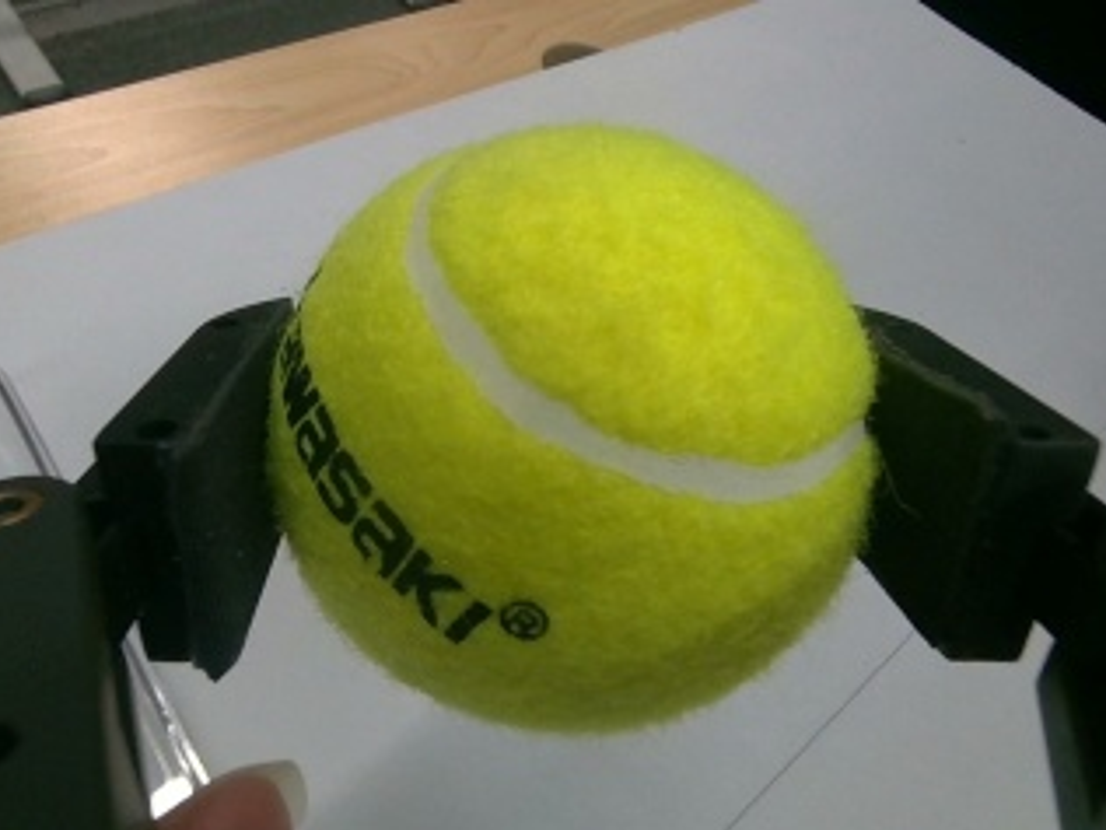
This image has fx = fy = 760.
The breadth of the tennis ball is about 7 cm.
